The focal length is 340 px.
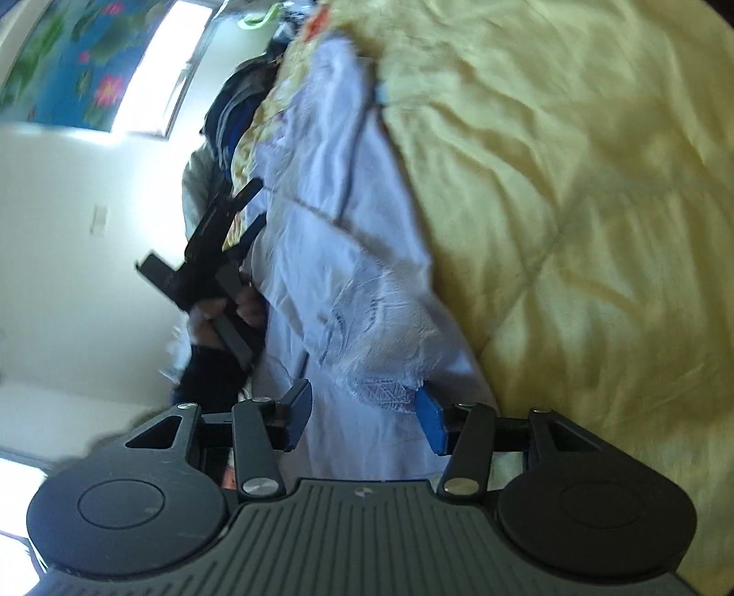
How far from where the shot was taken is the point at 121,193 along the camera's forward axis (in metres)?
1.612

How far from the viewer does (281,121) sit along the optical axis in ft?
1.393

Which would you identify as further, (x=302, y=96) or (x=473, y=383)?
(x=302, y=96)

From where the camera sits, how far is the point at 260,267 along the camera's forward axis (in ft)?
1.320

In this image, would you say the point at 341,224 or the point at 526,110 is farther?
the point at 341,224

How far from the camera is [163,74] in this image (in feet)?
4.984

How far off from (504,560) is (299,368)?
0.251m

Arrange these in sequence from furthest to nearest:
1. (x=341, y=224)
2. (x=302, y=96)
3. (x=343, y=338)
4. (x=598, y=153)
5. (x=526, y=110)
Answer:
(x=302, y=96)
(x=341, y=224)
(x=343, y=338)
(x=526, y=110)
(x=598, y=153)

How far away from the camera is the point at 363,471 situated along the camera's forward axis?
0.615 ft

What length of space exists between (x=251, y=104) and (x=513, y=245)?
734 millimetres

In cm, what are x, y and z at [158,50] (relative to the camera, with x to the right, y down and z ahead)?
(-133.5, -167.7, 143.9)

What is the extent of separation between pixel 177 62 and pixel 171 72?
0.088m

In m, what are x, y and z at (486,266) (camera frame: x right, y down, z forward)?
(0.051, -0.017, 0.137)

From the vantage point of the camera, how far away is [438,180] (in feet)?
0.548

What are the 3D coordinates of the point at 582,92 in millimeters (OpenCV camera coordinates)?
(86, -84, 94)

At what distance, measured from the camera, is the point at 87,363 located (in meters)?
1.675

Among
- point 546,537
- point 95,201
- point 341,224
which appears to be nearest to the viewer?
point 546,537

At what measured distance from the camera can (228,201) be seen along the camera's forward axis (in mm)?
351

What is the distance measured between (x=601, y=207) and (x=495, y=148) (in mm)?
60

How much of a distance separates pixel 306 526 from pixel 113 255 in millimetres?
2251

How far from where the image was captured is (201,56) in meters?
1.582

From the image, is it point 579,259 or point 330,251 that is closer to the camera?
point 579,259

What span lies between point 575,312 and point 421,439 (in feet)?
0.298
